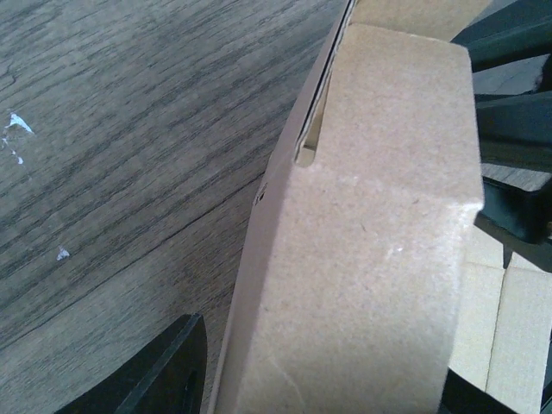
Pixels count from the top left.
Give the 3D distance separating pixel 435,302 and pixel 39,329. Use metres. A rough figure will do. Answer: Around 0.18 m.
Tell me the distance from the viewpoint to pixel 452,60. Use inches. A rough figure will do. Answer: Pixel 452,60 sits about 3 in away.
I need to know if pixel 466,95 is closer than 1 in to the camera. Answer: No.
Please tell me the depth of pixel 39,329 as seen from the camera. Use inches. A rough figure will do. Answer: Depth: 6 in.
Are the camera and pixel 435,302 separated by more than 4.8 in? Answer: No.
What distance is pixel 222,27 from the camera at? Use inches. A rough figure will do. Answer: About 7 in from the camera.
